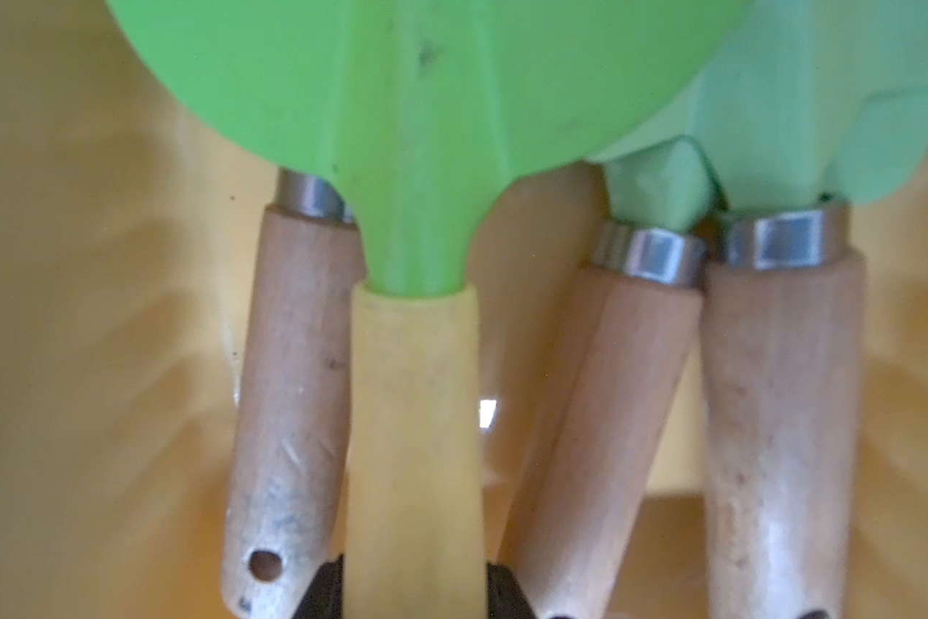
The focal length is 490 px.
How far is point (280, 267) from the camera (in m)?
0.08
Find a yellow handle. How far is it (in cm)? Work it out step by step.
Location: (414, 533)
Edge pixels: (347, 511), (482, 511)
Apparent span = 482 − 347 = 135 px
True span ≈ 1.9 cm
Distance = focal length × true span ÷ apparent span = 490 × 1.9 ÷ 135 = 6.9 cm
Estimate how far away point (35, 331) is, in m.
0.07
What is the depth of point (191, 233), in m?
0.10
